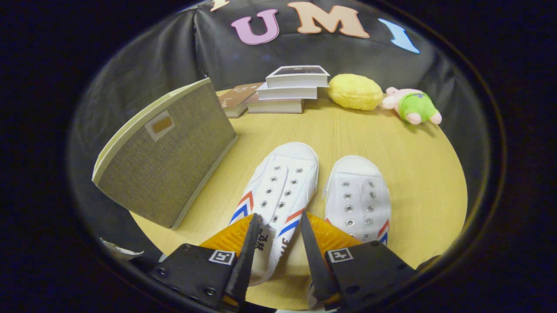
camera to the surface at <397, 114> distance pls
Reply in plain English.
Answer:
The surface at <397, 114> has a depth from the camera of 314 mm.
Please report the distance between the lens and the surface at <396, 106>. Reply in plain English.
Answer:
In this image, the depth of the surface at <396, 106> is roughly 284 mm.
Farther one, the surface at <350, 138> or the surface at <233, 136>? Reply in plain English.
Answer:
Measured from the camera, the farther of the surface at <350, 138> and the surface at <233, 136> is the surface at <233, 136>.
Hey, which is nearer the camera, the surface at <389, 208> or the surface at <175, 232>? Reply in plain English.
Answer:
For the surface at <389, 208> versus the surface at <175, 232>, closer to the camera is the surface at <389, 208>.
